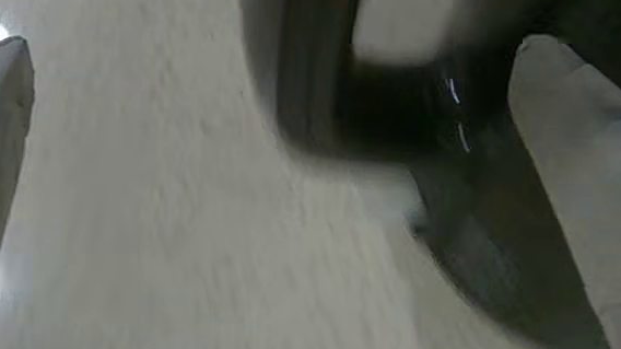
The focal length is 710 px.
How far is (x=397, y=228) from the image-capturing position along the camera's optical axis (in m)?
0.260

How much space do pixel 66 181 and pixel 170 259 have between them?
0.164ft

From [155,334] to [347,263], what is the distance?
0.068 meters

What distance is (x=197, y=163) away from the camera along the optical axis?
0.265 metres

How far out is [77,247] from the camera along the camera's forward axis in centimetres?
24.6

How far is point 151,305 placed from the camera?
9.42 inches

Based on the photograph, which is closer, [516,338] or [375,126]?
[375,126]

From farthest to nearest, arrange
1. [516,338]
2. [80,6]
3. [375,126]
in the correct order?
1. [80,6]
2. [516,338]
3. [375,126]

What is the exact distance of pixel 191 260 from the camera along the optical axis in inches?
9.76

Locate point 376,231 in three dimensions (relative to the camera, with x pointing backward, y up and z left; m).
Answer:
(-0.259, -0.019, -0.022)

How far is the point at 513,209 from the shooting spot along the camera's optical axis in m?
0.198

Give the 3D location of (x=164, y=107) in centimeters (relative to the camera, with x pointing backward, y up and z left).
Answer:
(-27.5, 2.6, 5.7)

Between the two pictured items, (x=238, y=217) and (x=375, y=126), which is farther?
(x=238, y=217)

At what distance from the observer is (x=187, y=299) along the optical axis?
0.793 feet

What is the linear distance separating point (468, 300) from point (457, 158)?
3.38 inches

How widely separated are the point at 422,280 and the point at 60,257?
123 mm

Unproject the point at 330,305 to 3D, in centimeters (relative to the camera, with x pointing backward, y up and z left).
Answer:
(-24.5, -4.3, -0.6)

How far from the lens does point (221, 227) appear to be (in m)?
0.254

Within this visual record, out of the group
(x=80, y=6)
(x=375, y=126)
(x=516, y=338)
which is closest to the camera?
(x=375, y=126)

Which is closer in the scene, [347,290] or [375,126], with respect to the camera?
[375,126]

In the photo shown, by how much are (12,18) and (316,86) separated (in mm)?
206

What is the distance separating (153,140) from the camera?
0.879 feet

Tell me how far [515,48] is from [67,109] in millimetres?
180
